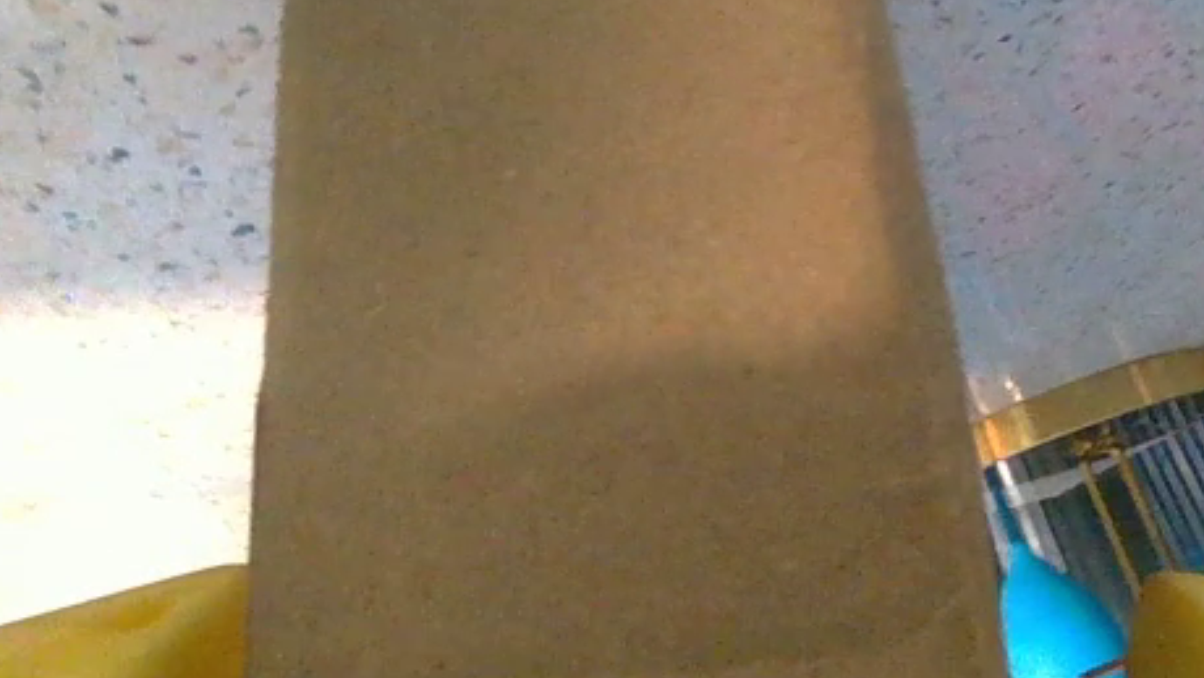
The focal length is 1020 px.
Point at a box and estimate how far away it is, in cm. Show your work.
Position in the image: (603, 409)
Opposite edges: (268, 339), (954, 339)
Size in pixels = 954 − 268 = 686 px
True size ≈ 5.1 cm
Distance = focal length × true size / size in pixels = 1020 × 5.1 / 686 = 7.6 cm
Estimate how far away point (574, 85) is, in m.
0.081
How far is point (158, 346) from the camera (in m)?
0.192
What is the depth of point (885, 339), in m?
0.072
